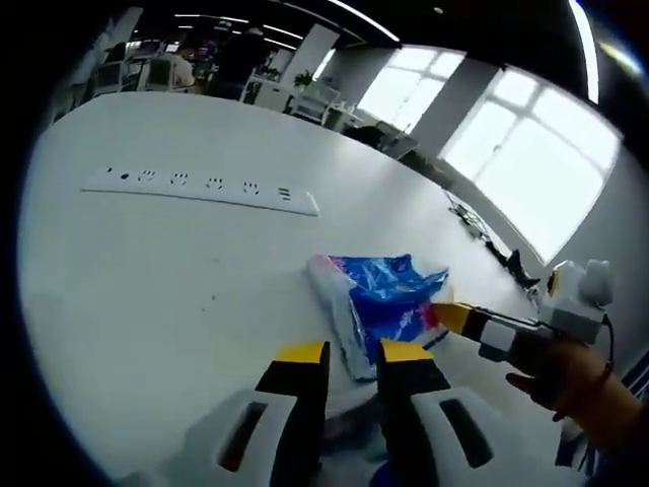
How far into the scene is the spot at (x=337, y=81), counting from the camera? 414.1 cm
distance from camera to the spot at (x=415, y=75)? 250.7 cm
What's the depth of the spot at (x=284, y=318) in this frame? 13.3 cm
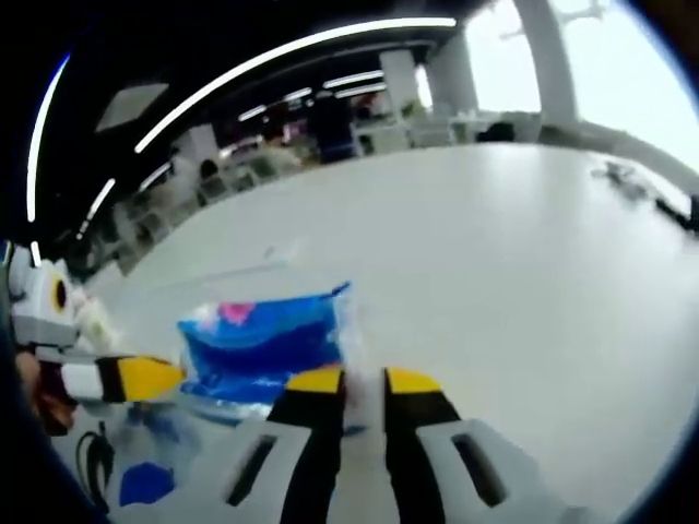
How far into the scene is the spot at (x=474, y=275), counting from the camera? 16.8 cm
distance from camera to the spot at (x=387, y=74)? 381.7 cm
What's the depth of the spot at (x=460, y=83) in this frame? 306.2 cm
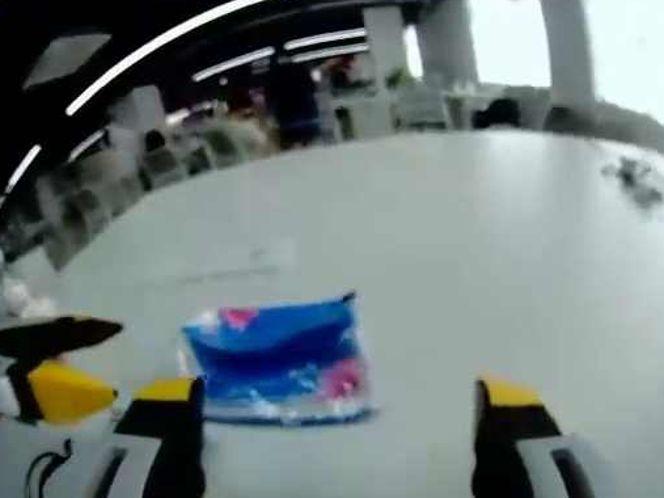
How far into the scene is the spot at (x=514, y=185), counting from the camera? 37.3 cm
distance from camera to the spot at (x=321, y=302)? 24.1 cm
What's the depth of the spot at (x=332, y=148) in this frame? 75.8 cm
